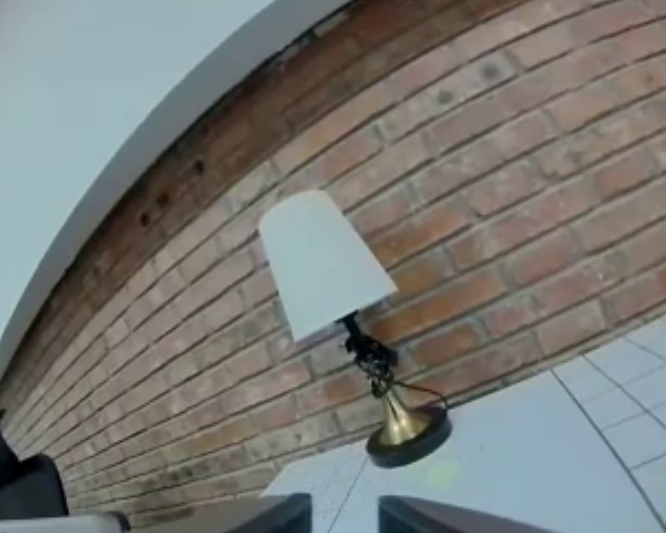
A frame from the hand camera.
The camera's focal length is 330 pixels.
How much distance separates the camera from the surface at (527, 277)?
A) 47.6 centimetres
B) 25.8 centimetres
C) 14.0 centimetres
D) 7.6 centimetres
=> A
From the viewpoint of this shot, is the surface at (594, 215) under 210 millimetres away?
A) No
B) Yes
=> A
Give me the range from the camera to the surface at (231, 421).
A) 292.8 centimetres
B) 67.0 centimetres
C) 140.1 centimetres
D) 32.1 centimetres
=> B
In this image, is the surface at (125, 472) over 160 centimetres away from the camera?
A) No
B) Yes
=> A
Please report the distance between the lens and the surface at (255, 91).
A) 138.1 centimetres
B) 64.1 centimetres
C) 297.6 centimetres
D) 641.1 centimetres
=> B
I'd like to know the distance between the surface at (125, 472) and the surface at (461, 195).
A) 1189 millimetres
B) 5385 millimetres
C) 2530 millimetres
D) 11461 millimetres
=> A
